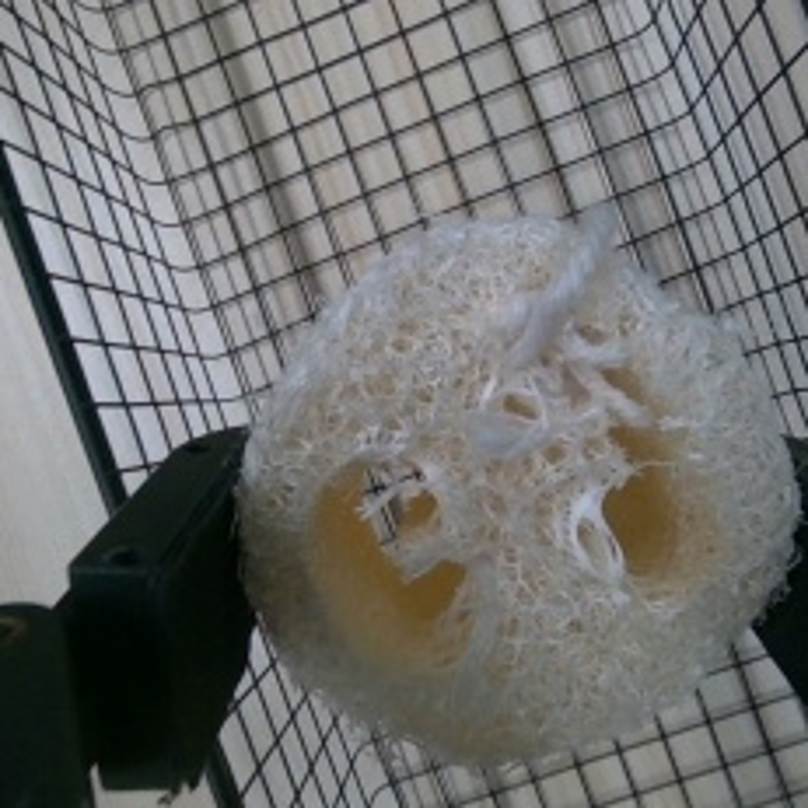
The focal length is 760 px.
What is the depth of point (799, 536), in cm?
8.4
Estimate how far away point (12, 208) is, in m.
0.138
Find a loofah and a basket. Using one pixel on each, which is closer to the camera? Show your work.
Loofah: at (515, 491), depth ≈ 7.2 cm
Basket: at (229, 145), depth ≈ 21.5 cm
Compare the depths: 7.2 < 21.5
Closer to the camera: loofah
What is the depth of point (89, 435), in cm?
13.8
